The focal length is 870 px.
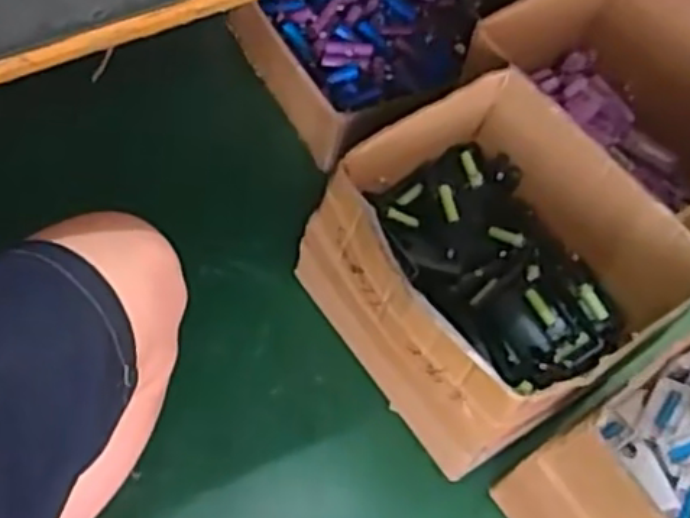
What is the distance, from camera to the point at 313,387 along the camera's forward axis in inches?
42.75

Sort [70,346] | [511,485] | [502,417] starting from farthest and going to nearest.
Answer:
1. [511,485]
2. [502,417]
3. [70,346]

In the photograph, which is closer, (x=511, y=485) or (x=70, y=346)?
(x=70, y=346)

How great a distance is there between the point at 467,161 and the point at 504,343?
23.8 centimetres

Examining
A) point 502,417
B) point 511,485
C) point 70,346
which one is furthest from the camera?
point 511,485

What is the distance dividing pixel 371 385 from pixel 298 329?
11.5 cm

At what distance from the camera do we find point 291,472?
1.04 m

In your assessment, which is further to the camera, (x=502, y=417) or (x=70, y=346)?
(x=502, y=417)

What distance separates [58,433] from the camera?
0.48m

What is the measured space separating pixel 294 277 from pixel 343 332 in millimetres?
101

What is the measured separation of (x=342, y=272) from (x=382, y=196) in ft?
0.51

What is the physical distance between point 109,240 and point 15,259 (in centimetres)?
6.8

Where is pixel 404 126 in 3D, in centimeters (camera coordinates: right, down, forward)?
(6.1, -14.6, 99.2)

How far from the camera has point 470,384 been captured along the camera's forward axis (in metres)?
0.89

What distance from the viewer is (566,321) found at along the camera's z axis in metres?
1.09

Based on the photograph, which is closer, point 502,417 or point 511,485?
point 502,417

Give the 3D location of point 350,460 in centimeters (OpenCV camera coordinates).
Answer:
(0.3, 24.4, 105.9)

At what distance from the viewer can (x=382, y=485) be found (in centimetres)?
105.3

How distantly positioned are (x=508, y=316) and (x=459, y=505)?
0.23 metres

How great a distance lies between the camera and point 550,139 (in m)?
1.06

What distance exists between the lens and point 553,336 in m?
1.08

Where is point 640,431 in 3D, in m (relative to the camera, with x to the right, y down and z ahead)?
(0.337, 0.203, 1.079)

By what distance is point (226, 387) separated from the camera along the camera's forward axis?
1.07m
